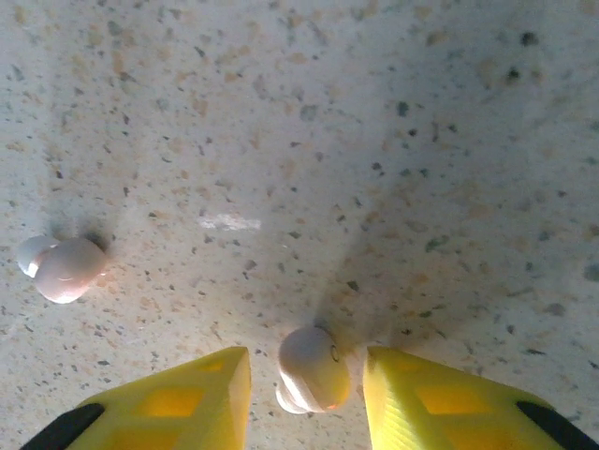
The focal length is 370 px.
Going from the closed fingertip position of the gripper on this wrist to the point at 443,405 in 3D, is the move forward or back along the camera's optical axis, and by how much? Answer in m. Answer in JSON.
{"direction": "back", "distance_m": 0.022}

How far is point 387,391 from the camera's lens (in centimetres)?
7.1

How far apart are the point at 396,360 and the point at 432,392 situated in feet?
0.036

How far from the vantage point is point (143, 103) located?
0.268ft

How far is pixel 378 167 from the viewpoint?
72mm

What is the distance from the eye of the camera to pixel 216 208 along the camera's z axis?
0.287 ft

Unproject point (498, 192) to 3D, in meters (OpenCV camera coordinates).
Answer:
(0.036, -0.007, 0.067)

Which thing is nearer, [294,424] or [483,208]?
[483,208]

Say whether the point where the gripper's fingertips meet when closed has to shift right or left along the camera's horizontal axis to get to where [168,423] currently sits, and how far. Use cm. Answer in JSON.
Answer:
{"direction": "left", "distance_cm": 2.3}

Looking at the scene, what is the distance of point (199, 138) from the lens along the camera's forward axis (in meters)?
0.081

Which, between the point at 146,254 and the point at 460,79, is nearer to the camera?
the point at 460,79

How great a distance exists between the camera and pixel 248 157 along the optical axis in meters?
0.079

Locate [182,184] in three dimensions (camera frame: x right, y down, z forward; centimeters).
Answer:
(-2.8, -1.1, 8.8)

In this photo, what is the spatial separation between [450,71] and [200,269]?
7.3 centimetres

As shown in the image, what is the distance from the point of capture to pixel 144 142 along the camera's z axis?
0.086 metres

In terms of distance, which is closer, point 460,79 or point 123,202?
point 460,79

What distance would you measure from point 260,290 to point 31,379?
0.130 m

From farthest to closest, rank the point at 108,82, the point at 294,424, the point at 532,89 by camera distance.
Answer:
1. the point at 294,424
2. the point at 108,82
3. the point at 532,89

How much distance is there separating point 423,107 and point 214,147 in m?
0.044

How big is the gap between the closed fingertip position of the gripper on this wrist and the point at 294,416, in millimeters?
29

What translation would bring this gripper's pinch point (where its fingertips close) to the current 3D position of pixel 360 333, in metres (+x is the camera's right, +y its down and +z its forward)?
(0.013, -0.009, -0.003)

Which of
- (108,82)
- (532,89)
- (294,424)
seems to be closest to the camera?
(532,89)

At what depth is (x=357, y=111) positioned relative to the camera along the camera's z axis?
0.224 ft

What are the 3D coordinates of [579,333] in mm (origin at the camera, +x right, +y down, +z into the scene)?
(56, 21, 73)

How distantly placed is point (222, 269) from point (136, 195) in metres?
0.029

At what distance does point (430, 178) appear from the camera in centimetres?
6.9

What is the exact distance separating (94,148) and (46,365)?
105mm
